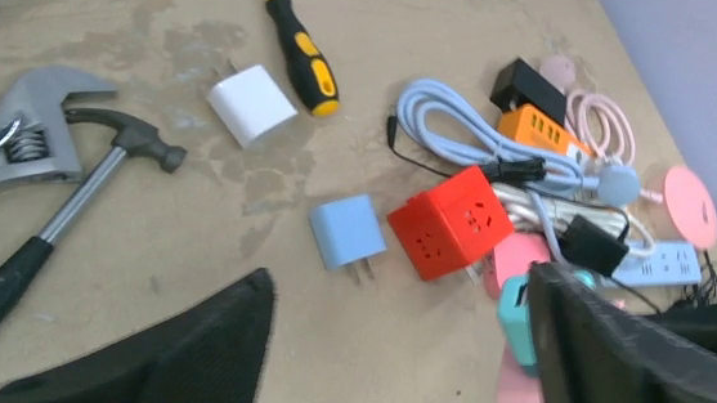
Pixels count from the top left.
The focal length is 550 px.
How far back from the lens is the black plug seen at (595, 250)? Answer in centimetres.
Around 47.1 cm.
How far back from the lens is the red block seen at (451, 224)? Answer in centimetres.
Around 37.9 cm.
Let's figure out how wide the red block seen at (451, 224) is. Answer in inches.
It's about 3.0 in across.
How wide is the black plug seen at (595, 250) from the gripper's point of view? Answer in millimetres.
Best guess: 35 mm.
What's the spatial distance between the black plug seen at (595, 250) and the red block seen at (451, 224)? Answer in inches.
About 6.2 in apart.
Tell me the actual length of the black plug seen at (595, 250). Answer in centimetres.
Approximately 5.4 cm.
